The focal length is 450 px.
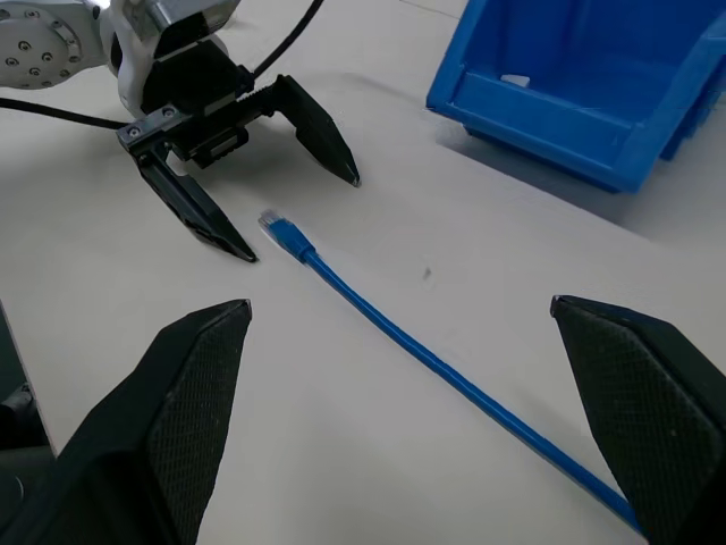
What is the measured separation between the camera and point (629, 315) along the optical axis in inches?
3.15

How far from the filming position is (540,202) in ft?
0.77

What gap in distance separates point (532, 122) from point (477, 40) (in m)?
0.06

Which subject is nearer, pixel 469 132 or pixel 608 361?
pixel 608 361

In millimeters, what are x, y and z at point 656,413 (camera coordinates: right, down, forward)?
(46, 22, 68)

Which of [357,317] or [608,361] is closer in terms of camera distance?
[608,361]

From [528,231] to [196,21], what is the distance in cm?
18.3

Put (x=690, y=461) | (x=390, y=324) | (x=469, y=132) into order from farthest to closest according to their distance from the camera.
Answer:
(x=469, y=132) → (x=390, y=324) → (x=690, y=461)

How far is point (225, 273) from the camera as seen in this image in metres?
0.22

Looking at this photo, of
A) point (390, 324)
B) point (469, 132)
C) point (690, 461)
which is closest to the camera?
point (690, 461)

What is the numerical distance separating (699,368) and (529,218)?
0.17m

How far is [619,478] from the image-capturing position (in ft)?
0.26

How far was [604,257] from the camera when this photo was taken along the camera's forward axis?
0.685 ft

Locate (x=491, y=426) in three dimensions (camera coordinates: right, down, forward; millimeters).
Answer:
(48, 55, 159)

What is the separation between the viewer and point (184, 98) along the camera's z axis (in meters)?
0.23

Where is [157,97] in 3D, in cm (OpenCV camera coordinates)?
(-10.4, -9.1, 23.0)

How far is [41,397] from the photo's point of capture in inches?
7.40

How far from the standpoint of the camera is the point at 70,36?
0.779 ft

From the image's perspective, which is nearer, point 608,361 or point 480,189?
point 608,361

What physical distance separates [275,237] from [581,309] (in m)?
0.17

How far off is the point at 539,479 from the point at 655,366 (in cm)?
9.6

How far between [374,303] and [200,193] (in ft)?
0.35

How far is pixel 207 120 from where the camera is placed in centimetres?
24.1
